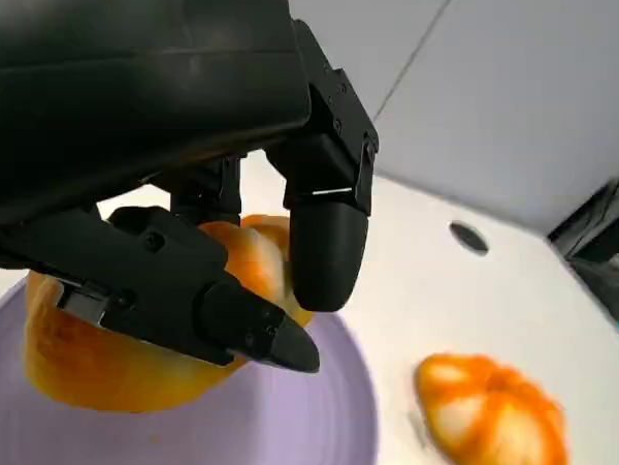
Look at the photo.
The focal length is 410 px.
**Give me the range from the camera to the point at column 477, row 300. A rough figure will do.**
36 cm

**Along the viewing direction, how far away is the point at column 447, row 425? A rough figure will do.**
23 cm

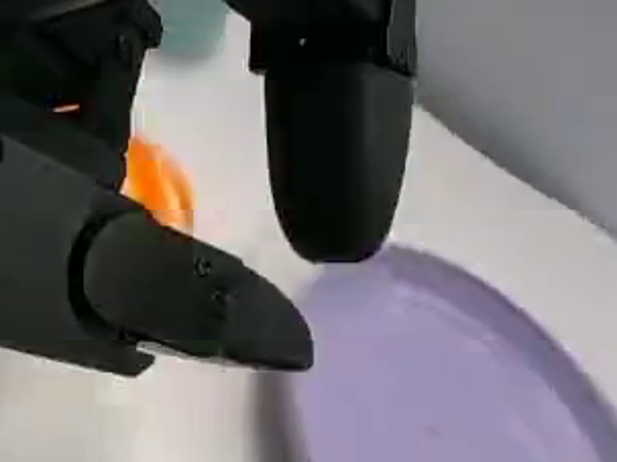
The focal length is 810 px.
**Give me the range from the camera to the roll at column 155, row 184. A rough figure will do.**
26 cm

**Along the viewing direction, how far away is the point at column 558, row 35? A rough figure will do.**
50 cm

